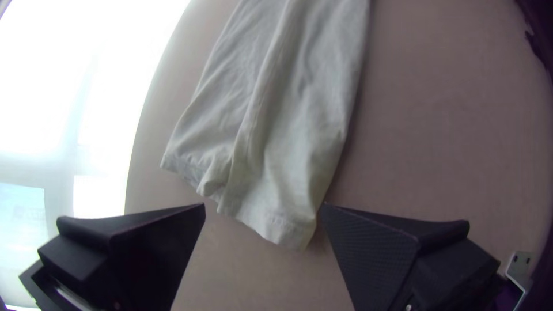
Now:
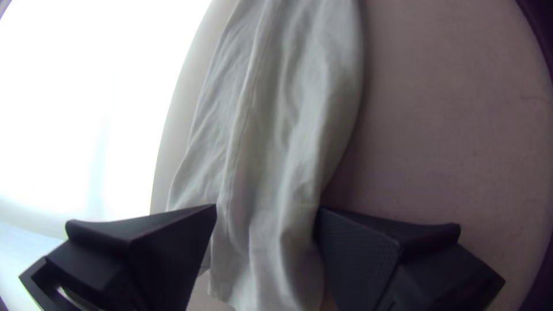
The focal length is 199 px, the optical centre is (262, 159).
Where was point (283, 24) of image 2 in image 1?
[325, 24]
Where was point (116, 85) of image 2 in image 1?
[126, 30]
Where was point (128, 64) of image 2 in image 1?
[140, 12]
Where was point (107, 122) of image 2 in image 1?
[112, 66]
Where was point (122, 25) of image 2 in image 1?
out of view
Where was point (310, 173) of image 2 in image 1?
[339, 122]
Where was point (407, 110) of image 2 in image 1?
[393, 102]
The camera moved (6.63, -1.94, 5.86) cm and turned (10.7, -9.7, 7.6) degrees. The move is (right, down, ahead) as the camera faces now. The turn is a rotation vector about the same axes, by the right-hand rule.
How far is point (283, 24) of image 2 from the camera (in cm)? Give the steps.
Match in image 1: (325, 24)
Lens distortion: too large to triangulate
Estimated depth: about 13.0 cm
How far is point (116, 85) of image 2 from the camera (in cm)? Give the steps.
Match in image 1: (126, 30)
Lens distortion: too large to triangulate
Estimated depth: about 41.5 cm
